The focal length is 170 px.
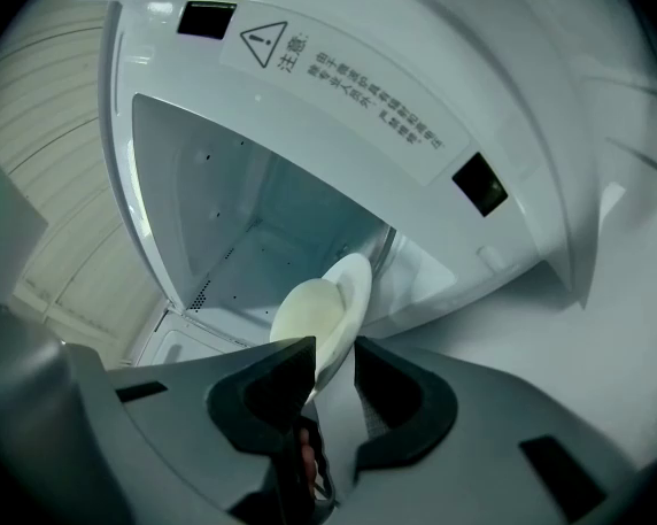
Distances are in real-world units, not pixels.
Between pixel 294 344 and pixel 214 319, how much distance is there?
0.870ft

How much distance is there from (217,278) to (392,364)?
0.32 meters

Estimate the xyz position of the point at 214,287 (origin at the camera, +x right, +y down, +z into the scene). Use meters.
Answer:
(-0.202, 0.046, 0.275)

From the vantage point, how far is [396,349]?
0.06m

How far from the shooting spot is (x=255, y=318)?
295mm

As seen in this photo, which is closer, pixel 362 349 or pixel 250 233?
pixel 362 349

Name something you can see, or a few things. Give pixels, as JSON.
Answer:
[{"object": "dish", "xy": [326, 315]}]

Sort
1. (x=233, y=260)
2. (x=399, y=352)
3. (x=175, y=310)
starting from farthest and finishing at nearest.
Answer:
1. (x=233, y=260)
2. (x=175, y=310)
3. (x=399, y=352)

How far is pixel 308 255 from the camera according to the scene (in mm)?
435

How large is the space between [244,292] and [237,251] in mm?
90

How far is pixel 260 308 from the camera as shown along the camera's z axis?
0.31 metres

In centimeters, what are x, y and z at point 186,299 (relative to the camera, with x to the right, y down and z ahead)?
(-21.8, 5.9, 22.3)

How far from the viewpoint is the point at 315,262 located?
1.422ft

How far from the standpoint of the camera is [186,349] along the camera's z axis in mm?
215

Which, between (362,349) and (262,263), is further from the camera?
(262,263)

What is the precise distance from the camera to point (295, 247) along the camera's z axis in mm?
426

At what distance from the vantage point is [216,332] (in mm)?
252
